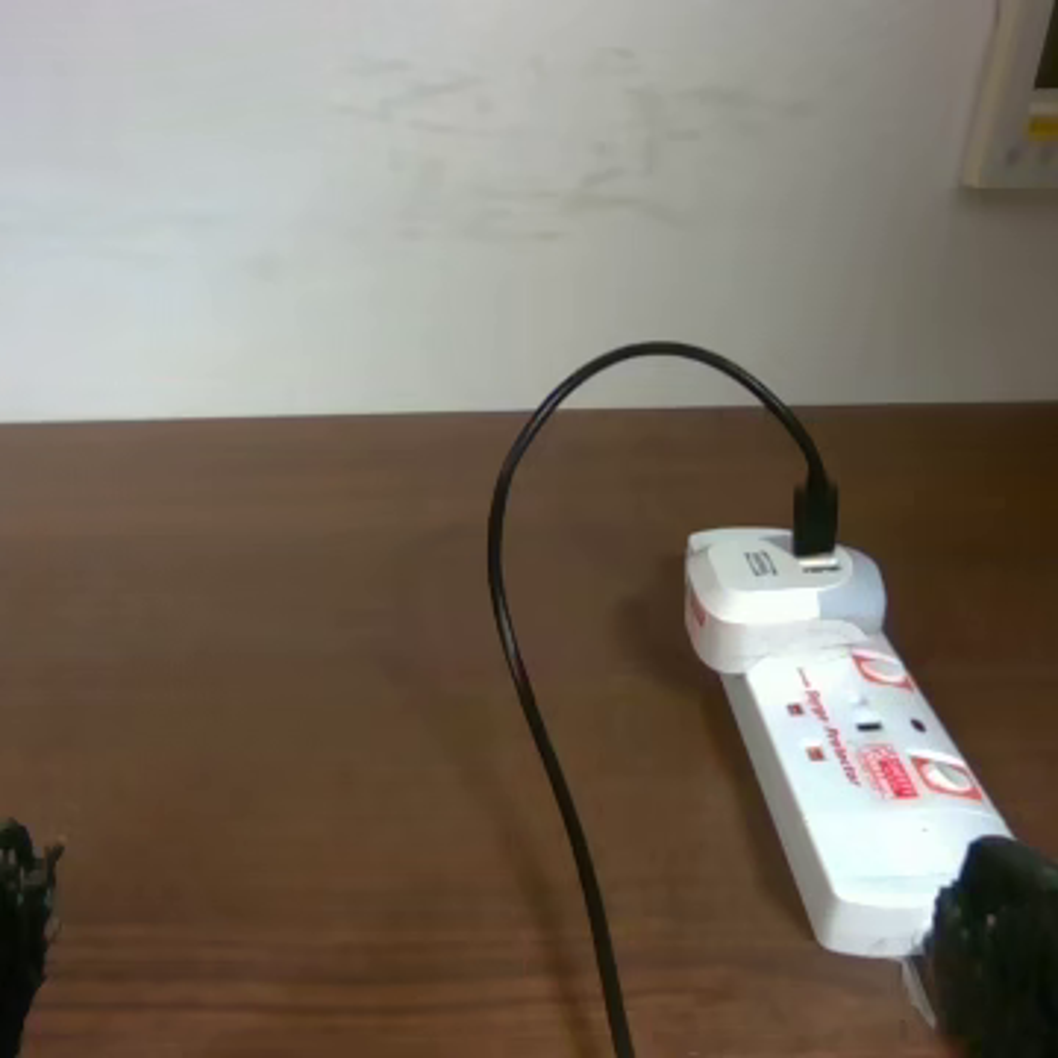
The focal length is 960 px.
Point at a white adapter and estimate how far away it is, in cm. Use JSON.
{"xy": [880, 806], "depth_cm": 29.5}
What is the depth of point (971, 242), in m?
0.585
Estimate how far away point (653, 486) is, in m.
0.533
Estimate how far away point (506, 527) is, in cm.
49.4
